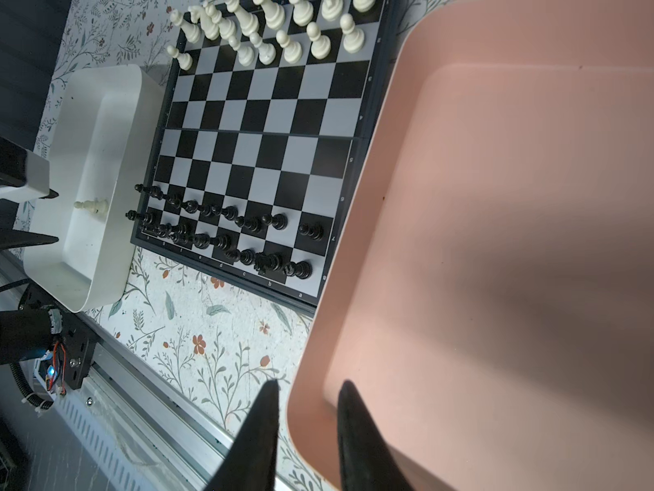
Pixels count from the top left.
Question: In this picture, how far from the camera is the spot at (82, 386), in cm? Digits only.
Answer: 33.2

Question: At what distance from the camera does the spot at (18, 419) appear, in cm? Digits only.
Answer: 39.2

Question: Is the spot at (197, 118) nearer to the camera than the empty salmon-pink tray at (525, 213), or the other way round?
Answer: empty salmon-pink tray at (525, 213)

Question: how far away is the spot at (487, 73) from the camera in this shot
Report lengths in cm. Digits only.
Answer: 18.6

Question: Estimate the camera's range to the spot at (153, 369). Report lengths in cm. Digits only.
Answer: 28.9

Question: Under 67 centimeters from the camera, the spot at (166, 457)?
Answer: Yes.

